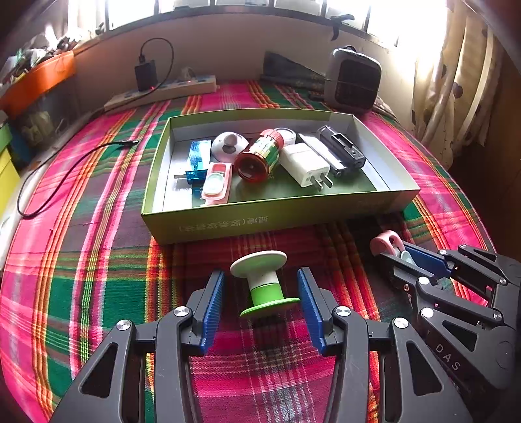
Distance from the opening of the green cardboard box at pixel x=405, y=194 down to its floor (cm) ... 3cm
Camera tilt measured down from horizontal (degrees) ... 51 deg
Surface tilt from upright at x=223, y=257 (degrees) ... 90 deg
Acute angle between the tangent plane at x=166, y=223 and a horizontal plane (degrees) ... 88 deg
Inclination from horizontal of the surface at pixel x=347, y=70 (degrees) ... 84 deg
